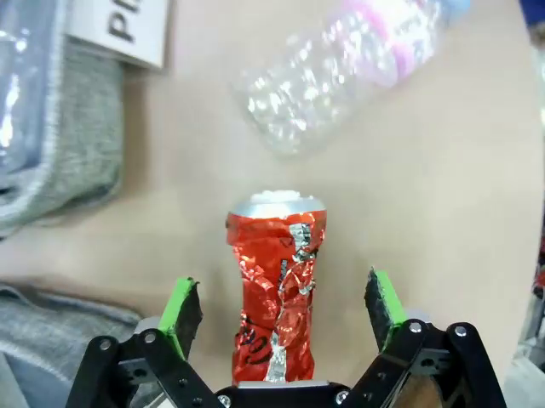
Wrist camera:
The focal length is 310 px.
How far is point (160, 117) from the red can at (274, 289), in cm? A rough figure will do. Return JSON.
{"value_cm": 13}
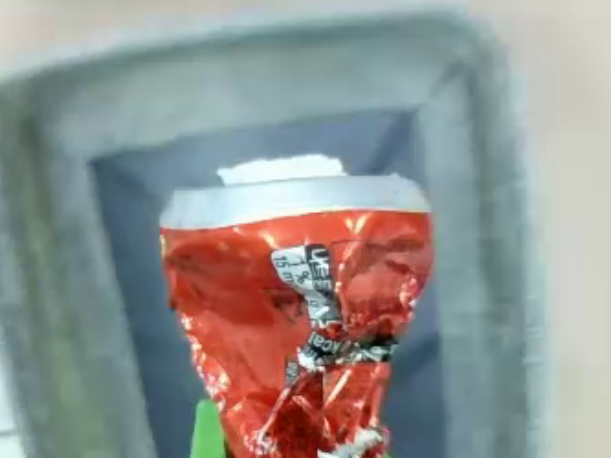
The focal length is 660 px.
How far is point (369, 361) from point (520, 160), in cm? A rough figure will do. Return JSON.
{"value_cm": 15}
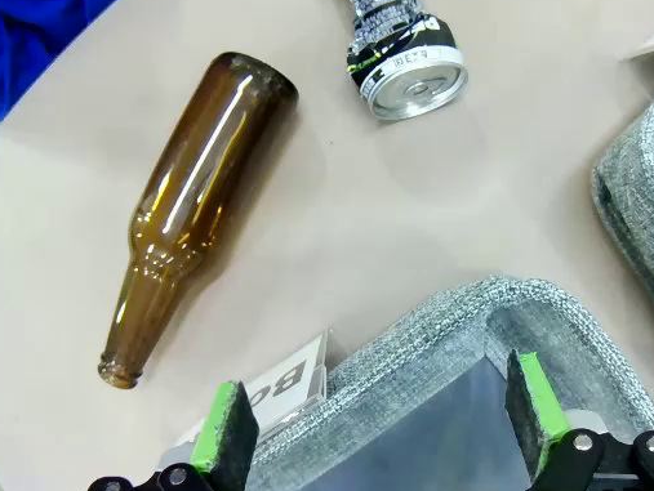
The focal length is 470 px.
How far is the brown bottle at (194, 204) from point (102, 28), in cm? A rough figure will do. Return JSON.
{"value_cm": 21}
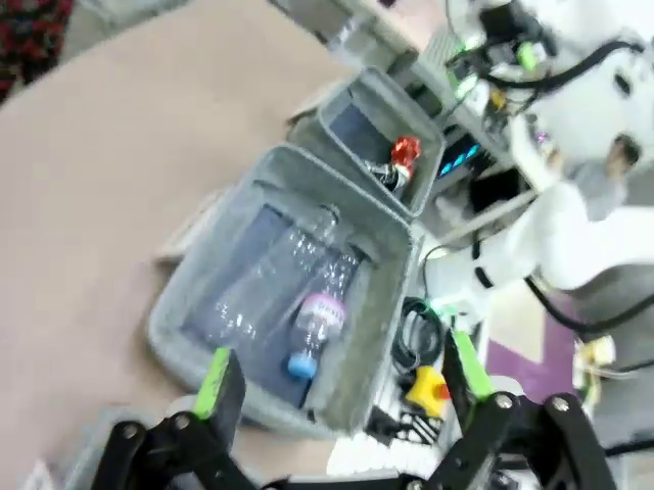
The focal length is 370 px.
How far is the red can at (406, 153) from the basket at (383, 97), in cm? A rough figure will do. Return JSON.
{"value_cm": 13}
